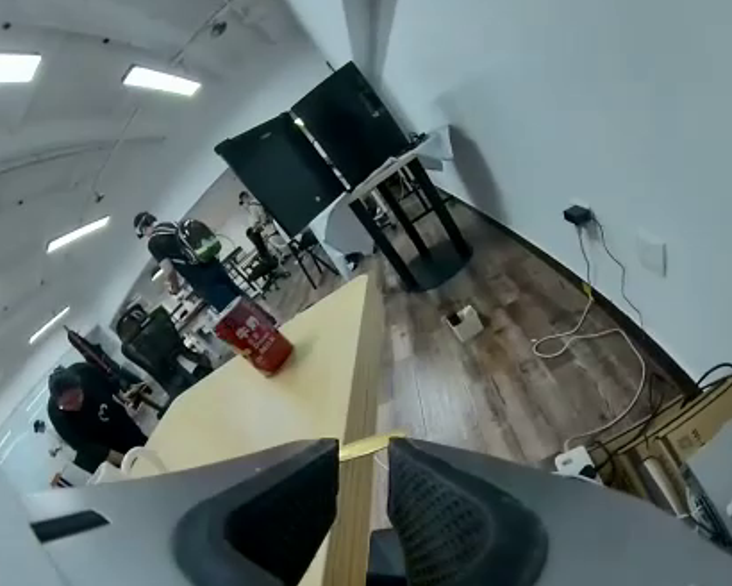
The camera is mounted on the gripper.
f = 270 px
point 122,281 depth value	4.346 metres
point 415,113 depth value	1.846 metres
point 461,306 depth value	1.336 metres
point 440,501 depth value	0.071 metres
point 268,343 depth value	0.285 metres
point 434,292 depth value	1.586 metres
